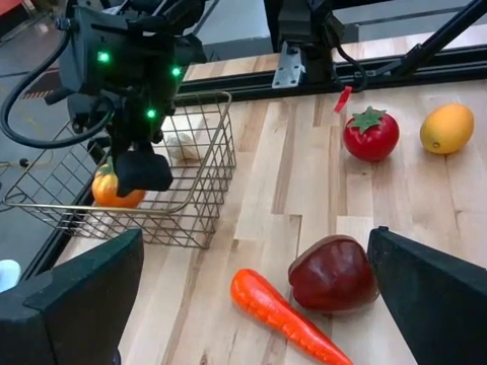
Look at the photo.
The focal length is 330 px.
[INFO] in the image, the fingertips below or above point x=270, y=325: above
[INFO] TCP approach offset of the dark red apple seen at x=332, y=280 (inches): 6.3
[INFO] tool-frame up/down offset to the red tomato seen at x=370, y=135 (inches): 1.2 down
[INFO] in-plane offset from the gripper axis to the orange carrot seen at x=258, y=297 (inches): 0.8 to the right, 6.7 down
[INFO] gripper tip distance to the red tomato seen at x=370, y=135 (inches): 14.8
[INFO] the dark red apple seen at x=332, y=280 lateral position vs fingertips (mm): 86 to the right
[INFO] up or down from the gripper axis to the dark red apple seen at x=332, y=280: down
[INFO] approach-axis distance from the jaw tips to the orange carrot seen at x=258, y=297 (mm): 184
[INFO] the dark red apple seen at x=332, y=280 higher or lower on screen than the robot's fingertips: lower
